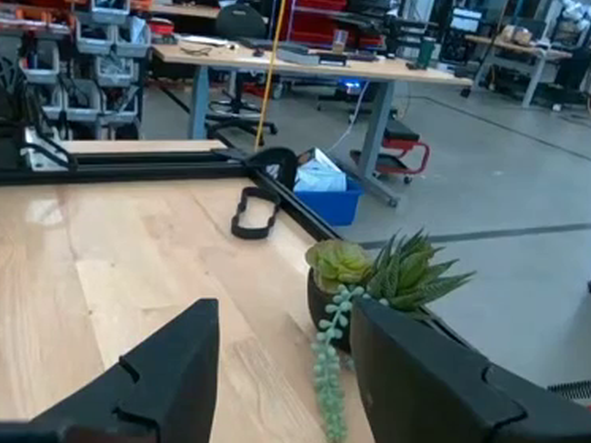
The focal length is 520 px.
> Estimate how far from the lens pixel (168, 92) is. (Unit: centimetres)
Looks like 377.4 cm.
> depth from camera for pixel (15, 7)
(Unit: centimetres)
It's 195.2 cm away.
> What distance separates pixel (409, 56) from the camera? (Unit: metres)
It's about 3.504 m away.
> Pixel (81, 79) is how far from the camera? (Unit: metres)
Looks like 2.116 m.
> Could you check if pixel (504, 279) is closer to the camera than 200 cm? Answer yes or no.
no
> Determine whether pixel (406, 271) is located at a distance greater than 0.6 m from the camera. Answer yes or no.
no
